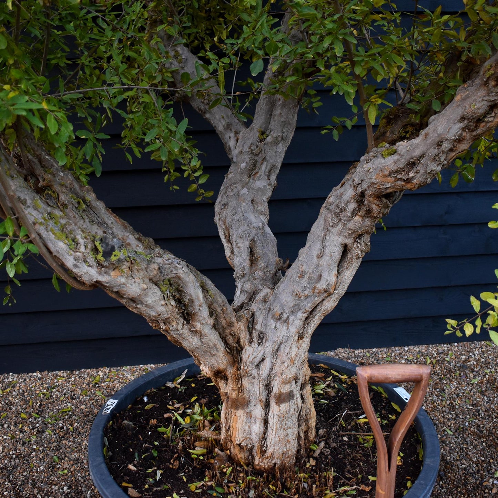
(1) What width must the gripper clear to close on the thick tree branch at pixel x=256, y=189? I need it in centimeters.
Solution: roughly 10.2 centimeters
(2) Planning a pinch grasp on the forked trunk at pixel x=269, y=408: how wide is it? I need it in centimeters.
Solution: About 17.2 centimeters across.
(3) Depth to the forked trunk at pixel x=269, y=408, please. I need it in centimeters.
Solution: 131.2 centimeters, roughly.
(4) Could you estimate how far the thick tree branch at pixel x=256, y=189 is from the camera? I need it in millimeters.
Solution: The camera is 1418 millimeters from the thick tree branch at pixel x=256, y=189.
